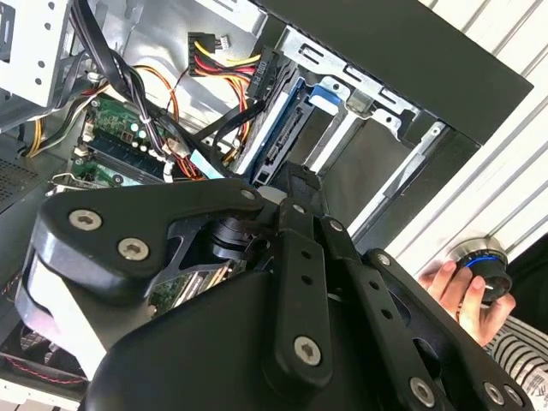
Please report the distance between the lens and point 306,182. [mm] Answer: It's roughly 152 mm from the lens.
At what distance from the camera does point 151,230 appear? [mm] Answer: I'd say 78 mm.
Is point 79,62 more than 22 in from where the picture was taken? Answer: No.
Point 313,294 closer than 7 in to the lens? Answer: Yes.
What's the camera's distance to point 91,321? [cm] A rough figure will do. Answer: 6 cm.
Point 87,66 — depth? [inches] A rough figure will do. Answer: 11 in.
